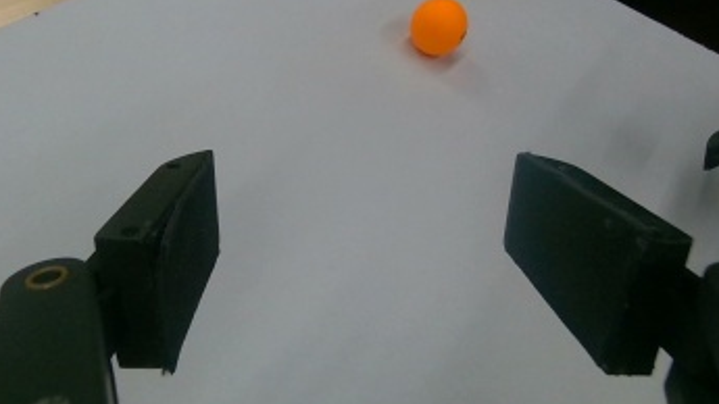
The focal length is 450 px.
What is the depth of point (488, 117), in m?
0.310
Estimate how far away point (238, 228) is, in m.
0.233
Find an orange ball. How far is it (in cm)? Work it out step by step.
Location: (438, 26)
Edge pixels: (416, 47), (459, 5)
Apparent span = sqrt((459 - 416)**2 + (47 - 5)**2) = 60 px
Real span ~ 4.0 cm
Depth = focal length * real span / apparent span = 450 * 4.0 / 60 = 30.0 cm
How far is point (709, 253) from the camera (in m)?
0.278
